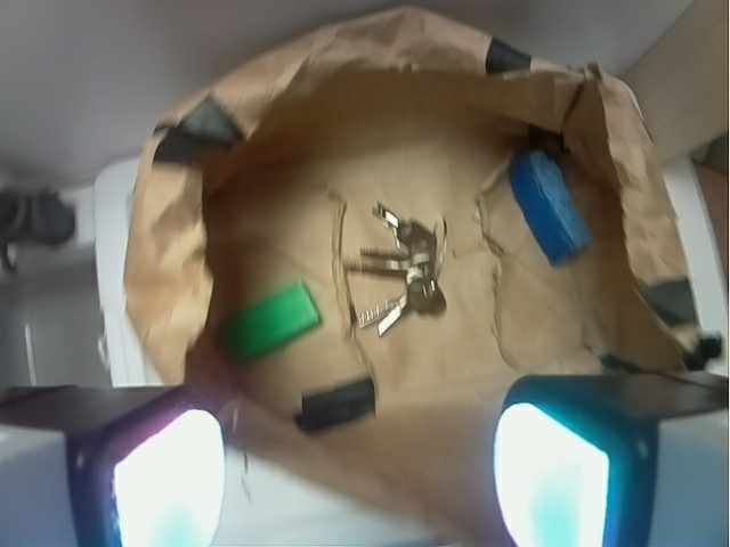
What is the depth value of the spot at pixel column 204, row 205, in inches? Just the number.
10.3

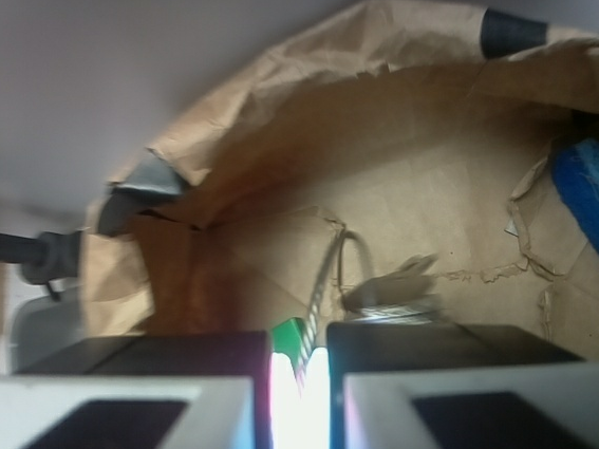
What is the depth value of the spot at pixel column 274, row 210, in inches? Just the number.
9.1

